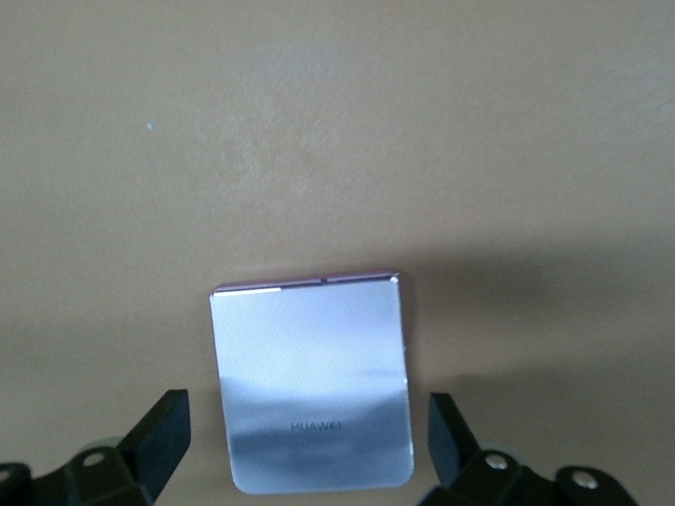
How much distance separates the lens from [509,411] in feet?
0.555

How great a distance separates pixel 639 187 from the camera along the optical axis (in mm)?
157

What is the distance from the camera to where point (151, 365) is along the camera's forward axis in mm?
186

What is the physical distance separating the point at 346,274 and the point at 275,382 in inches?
2.05

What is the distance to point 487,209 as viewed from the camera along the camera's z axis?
165 mm

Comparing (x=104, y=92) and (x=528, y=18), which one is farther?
(x=104, y=92)

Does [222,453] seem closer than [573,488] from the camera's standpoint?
No

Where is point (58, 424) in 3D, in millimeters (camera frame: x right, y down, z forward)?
(-135, 81, 194)

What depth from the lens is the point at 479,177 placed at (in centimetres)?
16.4

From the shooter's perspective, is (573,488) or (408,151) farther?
(408,151)

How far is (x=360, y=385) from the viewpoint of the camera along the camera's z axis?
0.529ft

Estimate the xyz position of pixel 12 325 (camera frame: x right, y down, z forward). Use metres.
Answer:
(-0.157, 0.034, 0.193)

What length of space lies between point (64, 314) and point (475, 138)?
7.86 inches

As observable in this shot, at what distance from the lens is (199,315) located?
0.597 feet

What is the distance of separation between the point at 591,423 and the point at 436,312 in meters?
0.077

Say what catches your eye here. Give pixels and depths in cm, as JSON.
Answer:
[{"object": "phone", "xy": [313, 383], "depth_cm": 16.2}]

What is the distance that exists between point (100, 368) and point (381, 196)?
15.2 centimetres

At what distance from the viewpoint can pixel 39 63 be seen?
182 millimetres
